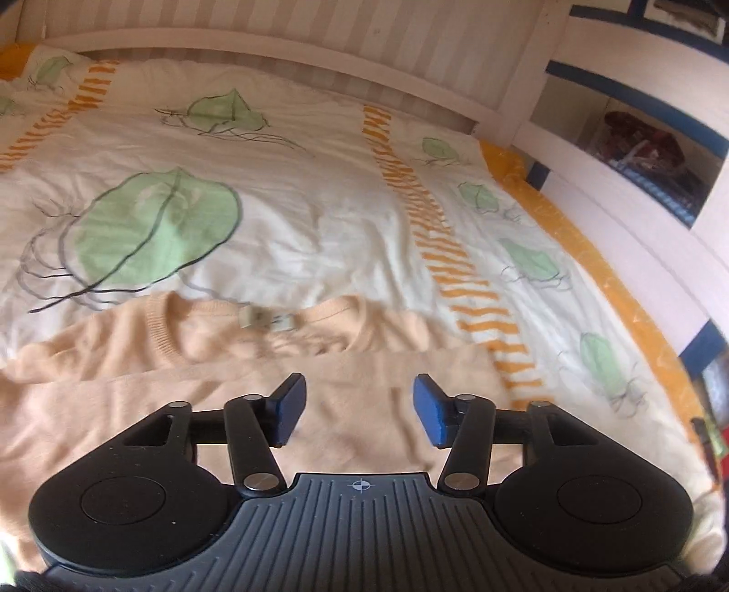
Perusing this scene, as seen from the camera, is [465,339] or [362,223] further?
[362,223]

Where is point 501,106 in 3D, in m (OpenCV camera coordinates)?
(0.550, -0.771, 1.080)

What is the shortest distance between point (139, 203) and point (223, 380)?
308mm

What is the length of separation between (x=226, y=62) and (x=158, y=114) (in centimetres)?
31.1

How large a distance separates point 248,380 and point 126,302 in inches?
5.27

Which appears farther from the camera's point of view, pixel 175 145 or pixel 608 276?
pixel 608 276

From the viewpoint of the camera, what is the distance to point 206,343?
246 mm

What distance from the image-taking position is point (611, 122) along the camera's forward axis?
1074mm

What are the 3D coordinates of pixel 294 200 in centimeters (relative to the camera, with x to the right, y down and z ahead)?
(-9.6, -15.2, 47.3)

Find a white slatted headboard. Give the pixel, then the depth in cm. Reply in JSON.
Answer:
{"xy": [291, 32], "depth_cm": 78.1}

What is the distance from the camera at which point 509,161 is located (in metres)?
1.002

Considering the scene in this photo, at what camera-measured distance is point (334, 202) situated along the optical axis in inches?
20.14

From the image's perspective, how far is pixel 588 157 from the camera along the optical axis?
756 mm

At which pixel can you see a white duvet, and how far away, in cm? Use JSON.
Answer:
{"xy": [318, 218], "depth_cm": 45.9}

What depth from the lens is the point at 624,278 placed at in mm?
671

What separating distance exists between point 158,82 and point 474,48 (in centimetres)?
104.3

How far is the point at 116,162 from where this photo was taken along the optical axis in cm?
42.1

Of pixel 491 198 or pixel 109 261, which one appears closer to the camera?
pixel 109 261

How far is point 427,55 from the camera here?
91.9 cm
